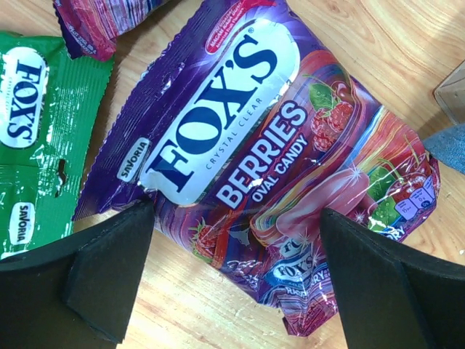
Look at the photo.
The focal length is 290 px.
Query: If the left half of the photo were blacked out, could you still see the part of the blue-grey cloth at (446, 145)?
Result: yes
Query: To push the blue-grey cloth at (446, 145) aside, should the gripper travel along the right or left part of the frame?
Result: right
